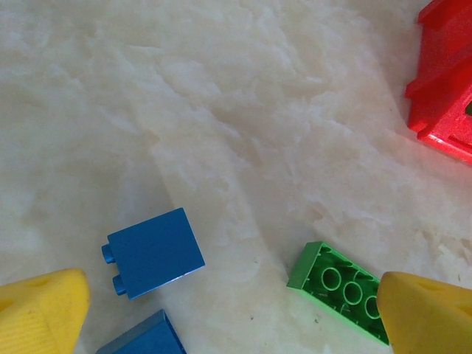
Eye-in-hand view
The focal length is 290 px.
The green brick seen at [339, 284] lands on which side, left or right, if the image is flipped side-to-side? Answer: Left
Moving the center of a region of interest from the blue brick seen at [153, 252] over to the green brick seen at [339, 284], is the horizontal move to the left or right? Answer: Right
